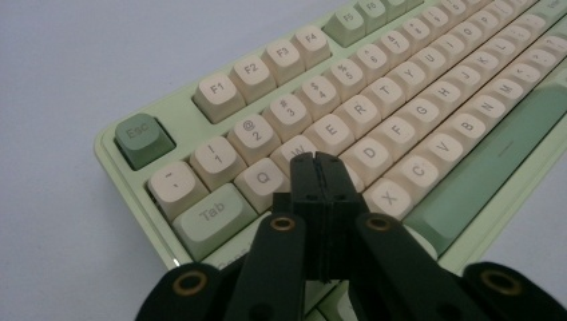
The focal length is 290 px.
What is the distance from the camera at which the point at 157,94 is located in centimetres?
17.4

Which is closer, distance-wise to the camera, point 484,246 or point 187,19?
point 484,246

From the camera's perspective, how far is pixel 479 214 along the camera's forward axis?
0.391 feet

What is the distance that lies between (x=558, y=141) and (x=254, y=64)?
5.95 inches

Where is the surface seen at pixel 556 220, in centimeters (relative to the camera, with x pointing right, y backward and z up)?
(13.5, -14.1, -2.9)

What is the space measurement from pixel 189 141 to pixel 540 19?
223 mm

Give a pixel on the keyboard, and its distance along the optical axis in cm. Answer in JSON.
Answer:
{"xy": [375, 127], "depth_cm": 13.7}

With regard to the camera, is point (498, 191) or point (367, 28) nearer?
point (498, 191)

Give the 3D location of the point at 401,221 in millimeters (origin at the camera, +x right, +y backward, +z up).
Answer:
(48, -116, -25)

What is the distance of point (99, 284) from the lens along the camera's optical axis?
0.12m

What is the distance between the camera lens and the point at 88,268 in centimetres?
12.3

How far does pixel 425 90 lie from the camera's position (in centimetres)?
15.0

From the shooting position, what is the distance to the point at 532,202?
0.15m

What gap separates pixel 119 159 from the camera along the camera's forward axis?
0.12 metres

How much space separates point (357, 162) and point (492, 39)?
0.427ft

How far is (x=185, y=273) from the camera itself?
0.197 ft

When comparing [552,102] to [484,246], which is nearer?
[484,246]

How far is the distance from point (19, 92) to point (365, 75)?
201 millimetres
